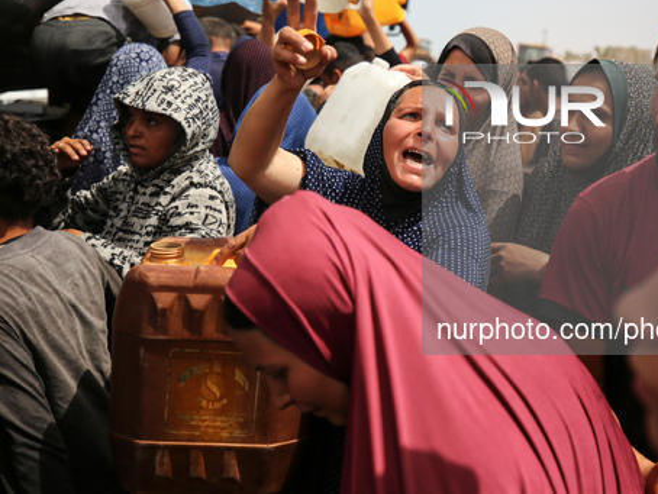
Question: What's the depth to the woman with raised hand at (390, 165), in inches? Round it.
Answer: 105 in

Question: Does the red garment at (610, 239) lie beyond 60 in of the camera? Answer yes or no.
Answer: yes

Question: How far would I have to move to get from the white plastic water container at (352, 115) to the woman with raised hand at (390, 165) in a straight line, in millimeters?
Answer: 492 mm

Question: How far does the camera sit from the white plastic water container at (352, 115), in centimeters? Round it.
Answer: 311 cm

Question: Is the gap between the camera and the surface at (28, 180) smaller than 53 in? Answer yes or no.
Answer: no

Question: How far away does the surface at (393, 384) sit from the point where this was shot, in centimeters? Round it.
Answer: 197 cm

